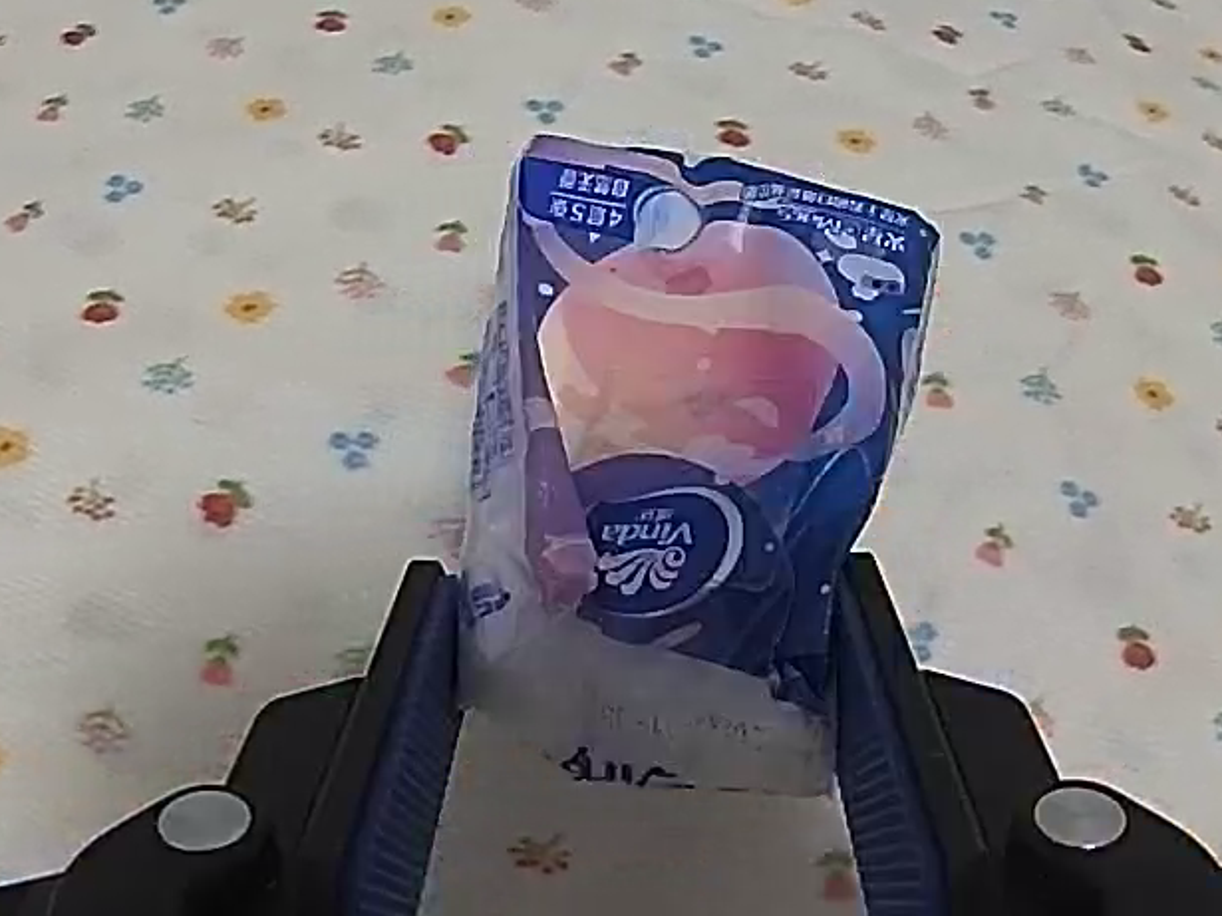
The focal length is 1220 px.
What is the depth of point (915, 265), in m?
0.14
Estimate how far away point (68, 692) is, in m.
0.15
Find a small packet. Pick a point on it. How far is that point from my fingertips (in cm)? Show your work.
Where the fingertips would meet: pixel (630, 603), depth ≈ 13.1 cm
Small packet: pixel (706, 334), depth ≈ 12.9 cm
Ahead = object depth − fingertip depth = 12.9 − 13.1 = -0.2 cm
Right of the fingertips ≈ 0.8 cm
Down from the fingertips ≈ -3.0 cm
Distance = √(ahead² + right² + down²) = √((-0.2)² + 0.8² + (-3.0)²) = 3.1 cm
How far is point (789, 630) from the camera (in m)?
0.12
